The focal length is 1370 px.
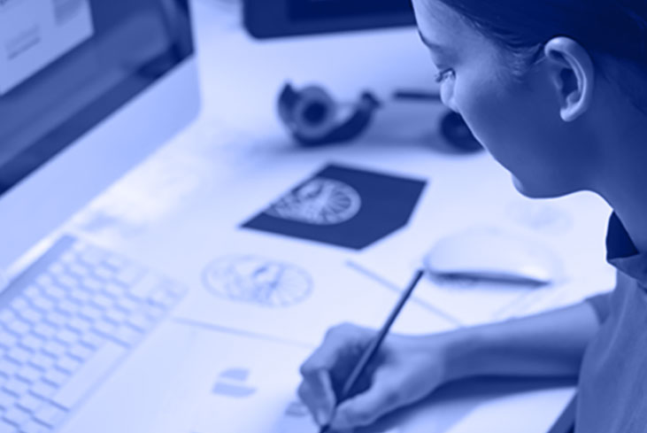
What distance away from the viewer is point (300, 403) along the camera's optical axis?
3.67ft

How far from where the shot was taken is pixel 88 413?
111 centimetres

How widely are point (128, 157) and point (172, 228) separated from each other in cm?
10

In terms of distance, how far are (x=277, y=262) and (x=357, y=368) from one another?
0.24 metres

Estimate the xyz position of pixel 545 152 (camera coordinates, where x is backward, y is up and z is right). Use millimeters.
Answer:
(-900, 42, 145)

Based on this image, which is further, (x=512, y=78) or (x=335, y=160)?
(x=335, y=160)

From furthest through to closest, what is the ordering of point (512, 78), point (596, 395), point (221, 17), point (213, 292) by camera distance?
point (221, 17), point (213, 292), point (596, 395), point (512, 78)

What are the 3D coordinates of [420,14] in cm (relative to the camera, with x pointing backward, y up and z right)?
(-91, 13, 6)

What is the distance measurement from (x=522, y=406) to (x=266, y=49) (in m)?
0.76

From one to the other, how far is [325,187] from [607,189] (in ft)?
1.82

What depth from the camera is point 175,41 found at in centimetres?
137

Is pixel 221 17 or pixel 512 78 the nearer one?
pixel 512 78

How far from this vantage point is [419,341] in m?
1.14

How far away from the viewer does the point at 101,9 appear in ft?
4.12

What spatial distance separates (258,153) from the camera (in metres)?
1.52

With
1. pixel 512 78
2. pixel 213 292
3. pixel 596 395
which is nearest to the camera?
pixel 512 78

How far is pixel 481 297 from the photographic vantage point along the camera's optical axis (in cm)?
126

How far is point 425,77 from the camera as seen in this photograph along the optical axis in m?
1.67

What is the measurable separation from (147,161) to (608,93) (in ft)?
2.49

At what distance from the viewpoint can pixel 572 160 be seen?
903 millimetres

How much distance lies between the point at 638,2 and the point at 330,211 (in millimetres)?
616

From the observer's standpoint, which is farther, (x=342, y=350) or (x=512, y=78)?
(x=342, y=350)

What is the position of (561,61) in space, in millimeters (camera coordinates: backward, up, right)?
(-844, 95, 146)
